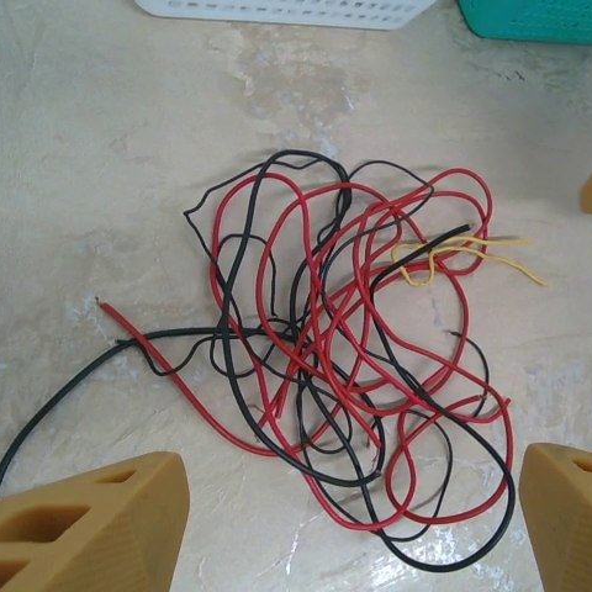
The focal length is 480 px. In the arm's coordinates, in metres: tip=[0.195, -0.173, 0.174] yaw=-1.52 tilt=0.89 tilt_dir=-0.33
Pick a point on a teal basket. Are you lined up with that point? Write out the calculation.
Teal basket: at (563, 21)
Where the gripper would land if it went straight down: (208, 466)
Gap right in the picture ≈ 0.244 m
Gap up in the picture ≈ 0.353 m
Picture right, in the arm's axes = (cos(yaw), sin(yaw)) = (cos(-1.52), sin(-1.52)) = (0.051, -0.999)
Picture up, in the arm's axes = (-sin(yaw), cos(yaw)) = (0.999, 0.051)
Move = gap right * picture right + gap up * picture up = 0.244 * (0.051, -0.999) + 0.353 * (0.999, 0.051) = (0.365, -0.226) m
New position = tip + move = (0.195, -0.173) + (0.365, -0.226) = (0.560, -0.399) m
Length of the move = sqrt(0.365^2 + (-0.226)^2) = 0.429 m
Lined up (within 0.02 m)? 0.429 >= 0.02, so no
